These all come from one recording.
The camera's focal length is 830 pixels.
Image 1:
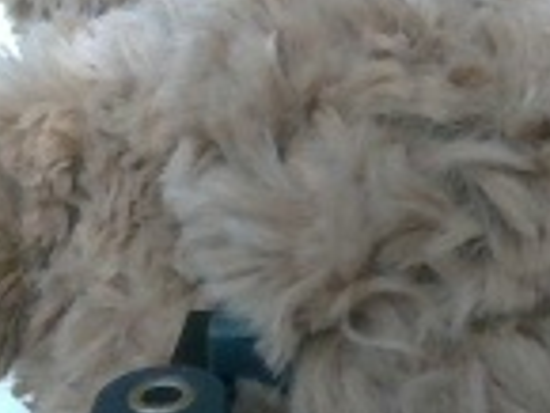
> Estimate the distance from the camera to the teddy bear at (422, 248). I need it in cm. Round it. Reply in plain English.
The depth is 7 cm.
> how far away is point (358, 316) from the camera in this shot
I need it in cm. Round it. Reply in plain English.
I'd say 7 cm.
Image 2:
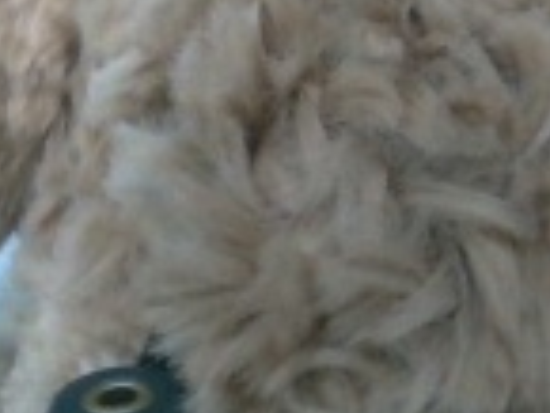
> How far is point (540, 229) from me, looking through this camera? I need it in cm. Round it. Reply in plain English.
Its depth is about 7 cm.
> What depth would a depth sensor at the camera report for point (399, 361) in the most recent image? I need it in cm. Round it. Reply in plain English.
Looks like 7 cm.
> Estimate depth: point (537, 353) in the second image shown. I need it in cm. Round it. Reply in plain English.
Somewhere near 7 cm.
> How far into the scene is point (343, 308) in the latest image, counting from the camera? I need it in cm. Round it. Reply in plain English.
That's 7 cm.
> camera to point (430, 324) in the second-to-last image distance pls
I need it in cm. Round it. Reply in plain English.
Point (430, 324) in the second-to-last image sits about 7 cm away.
